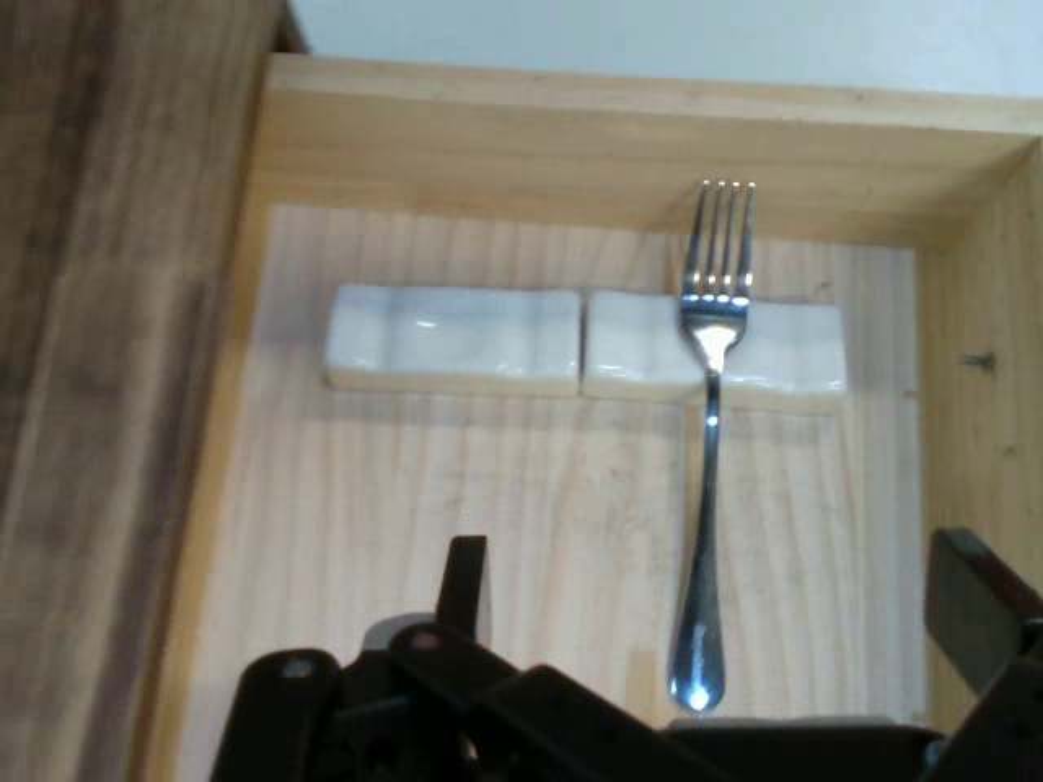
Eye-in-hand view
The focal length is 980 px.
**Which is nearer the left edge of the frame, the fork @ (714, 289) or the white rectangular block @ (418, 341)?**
the white rectangular block

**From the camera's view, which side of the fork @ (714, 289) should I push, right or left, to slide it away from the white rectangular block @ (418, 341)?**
left

